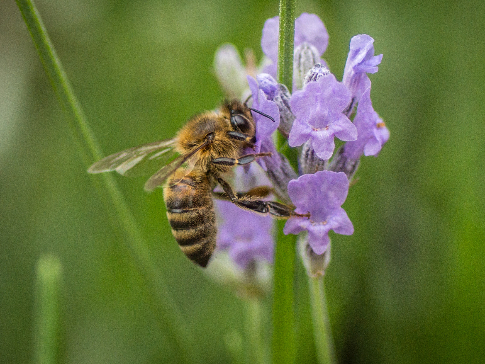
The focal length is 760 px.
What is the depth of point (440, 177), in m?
0.077
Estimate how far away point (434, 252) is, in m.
0.075
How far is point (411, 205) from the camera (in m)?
0.080
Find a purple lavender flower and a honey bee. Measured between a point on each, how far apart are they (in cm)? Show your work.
Purple lavender flower: pixel (246, 223), depth ≈ 6.2 cm
Honey bee: pixel (199, 174), depth ≈ 5.9 cm
Gap across the image ≈ 0.5 cm
Depth gap = 6.2 - 5.9 = 0.3 cm
Straight-line distance = sqrt(gap across the image^2 + depth gap^2) = sqrt(0.5^2 + 0.3^2) = 0.6 cm
